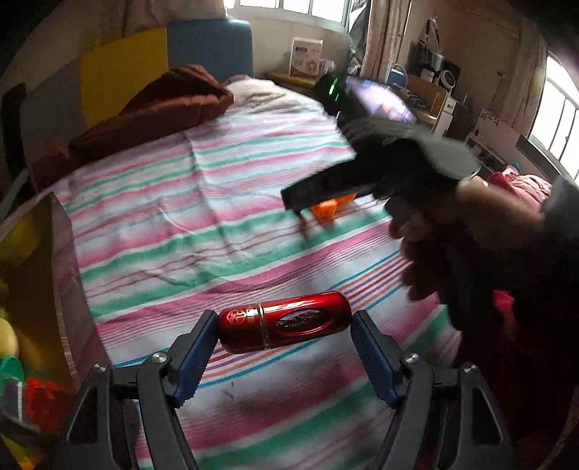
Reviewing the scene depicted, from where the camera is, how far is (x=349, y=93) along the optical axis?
4.47 inches

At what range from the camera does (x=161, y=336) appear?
136 millimetres

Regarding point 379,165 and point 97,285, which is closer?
point 379,165

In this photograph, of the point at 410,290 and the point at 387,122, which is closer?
the point at 387,122

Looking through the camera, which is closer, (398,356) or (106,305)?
(398,356)

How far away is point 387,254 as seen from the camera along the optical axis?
0.688 ft

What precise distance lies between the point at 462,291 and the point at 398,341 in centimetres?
6.9

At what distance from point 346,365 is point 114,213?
11.30 inches

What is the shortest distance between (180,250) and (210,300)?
6.1 cm

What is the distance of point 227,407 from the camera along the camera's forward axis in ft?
0.365

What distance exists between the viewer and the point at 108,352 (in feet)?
0.382

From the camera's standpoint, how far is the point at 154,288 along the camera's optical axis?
6.30 inches

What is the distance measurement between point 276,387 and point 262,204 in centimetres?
18.3

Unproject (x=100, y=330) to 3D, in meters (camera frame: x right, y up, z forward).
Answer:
(-0.148, -0.063, 0.125)

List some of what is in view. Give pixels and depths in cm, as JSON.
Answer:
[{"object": "red capsule", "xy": [285, 326], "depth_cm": 10.2}, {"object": "bedsheet", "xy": [188, 217], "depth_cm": 21.6}]

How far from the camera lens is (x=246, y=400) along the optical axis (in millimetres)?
116

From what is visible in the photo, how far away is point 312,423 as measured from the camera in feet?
0.359

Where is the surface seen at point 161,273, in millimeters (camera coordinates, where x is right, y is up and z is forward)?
(-106, -18, 170)
